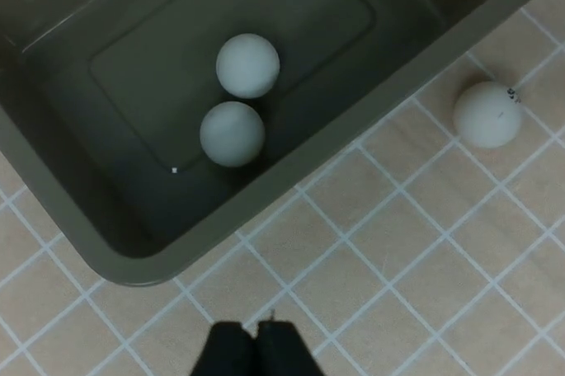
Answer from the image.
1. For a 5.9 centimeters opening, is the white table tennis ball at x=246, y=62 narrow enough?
yes
